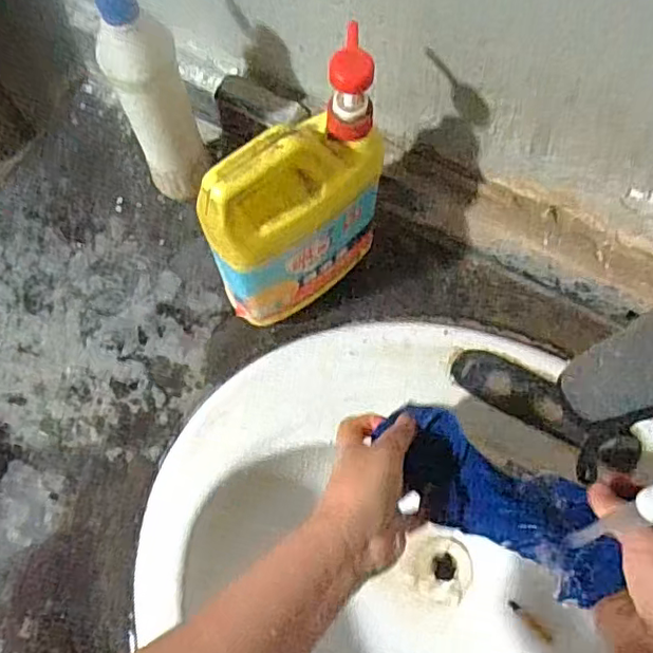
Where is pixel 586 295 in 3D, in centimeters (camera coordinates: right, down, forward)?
(23.7, -2.8, 57.0)

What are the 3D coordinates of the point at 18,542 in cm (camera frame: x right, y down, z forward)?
(-26.1, 18.3, 53.3)

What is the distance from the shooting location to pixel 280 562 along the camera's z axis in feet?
1.17

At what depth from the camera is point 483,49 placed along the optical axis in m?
0.45

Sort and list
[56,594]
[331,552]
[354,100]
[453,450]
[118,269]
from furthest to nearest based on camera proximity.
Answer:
[118,269], [56,594], [453,450], [354,100], [331,552]

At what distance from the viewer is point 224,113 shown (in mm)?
627

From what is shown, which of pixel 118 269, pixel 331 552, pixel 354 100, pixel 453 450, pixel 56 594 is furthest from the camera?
pixel 118 269

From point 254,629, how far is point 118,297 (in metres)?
0.37

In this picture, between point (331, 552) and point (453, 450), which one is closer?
point (331, 552)

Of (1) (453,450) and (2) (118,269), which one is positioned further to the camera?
(2) (118,269)

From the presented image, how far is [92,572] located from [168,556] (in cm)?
6.7

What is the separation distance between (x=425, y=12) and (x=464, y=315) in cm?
27.1

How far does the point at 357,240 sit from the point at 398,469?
0.21 metres

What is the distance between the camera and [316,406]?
0.56 m

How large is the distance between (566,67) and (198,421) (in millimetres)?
397

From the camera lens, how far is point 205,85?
23.75 inches

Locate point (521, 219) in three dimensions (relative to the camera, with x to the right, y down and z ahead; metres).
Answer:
(0.173, -0.095, 0.556)

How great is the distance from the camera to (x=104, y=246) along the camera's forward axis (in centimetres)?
61.7

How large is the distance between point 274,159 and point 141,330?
0.27 meters

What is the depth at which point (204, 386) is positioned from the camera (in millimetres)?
576

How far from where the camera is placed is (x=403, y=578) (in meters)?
0.65

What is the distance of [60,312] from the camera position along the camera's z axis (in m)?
0.60
